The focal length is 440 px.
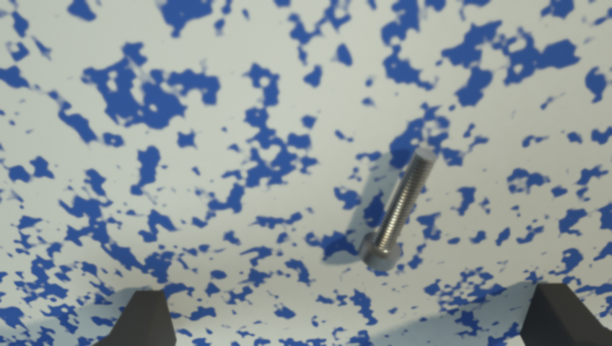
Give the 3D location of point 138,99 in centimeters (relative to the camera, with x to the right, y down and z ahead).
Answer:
(-3.4, -1.5, 9.0)

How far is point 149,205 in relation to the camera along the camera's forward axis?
0.344 ft

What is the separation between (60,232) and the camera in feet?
0.359

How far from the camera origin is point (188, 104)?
0.091 m

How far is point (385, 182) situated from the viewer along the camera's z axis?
0.101 m

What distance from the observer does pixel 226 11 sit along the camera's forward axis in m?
0.081

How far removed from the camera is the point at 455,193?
0.103 m

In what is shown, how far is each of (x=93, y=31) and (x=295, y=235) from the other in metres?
0.062

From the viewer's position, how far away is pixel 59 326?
0.129 m

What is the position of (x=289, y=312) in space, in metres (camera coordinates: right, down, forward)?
(-0.005, 0.039, 0.125)

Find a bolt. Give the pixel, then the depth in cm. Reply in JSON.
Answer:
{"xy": [402, 203], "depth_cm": 9.6}

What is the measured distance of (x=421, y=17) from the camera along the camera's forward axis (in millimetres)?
81
